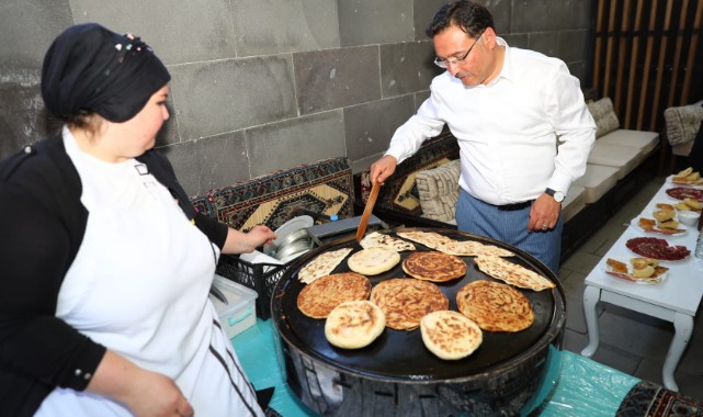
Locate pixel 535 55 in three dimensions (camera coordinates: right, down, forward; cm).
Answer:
(93, -77, 223)

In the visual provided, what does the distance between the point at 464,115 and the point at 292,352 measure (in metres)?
1.63

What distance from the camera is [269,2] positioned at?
8.54ft

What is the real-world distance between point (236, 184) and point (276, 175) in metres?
0.29

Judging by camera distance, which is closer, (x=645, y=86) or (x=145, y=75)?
(x=145, y=75)

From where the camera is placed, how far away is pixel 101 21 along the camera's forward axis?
6.54 feet

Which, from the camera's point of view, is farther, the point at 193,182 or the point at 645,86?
the point at 645,86

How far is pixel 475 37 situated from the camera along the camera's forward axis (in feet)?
6.53

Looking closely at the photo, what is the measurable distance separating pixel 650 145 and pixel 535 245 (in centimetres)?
513

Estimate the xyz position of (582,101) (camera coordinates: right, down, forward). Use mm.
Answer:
(1183, -546, 2256)

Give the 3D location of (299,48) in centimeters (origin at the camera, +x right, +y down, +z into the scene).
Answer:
(-33, -102, 283)

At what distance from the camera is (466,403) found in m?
1.11

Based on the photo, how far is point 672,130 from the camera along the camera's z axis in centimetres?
583

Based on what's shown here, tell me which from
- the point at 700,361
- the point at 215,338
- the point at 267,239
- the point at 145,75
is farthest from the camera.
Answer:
the point at 700,361

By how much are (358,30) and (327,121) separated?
730 millimetres

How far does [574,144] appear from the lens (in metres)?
2.22

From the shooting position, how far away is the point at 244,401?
137 centimetres

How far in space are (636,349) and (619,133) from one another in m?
4.76

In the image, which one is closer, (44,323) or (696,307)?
(44,323)

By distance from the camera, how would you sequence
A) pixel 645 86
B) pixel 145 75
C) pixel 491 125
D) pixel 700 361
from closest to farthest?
pixel 145 75 < pixel 491 125 < pixel 700 361 < pixel 645 86

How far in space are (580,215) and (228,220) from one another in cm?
351

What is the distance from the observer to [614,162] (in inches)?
211

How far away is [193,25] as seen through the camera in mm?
2312
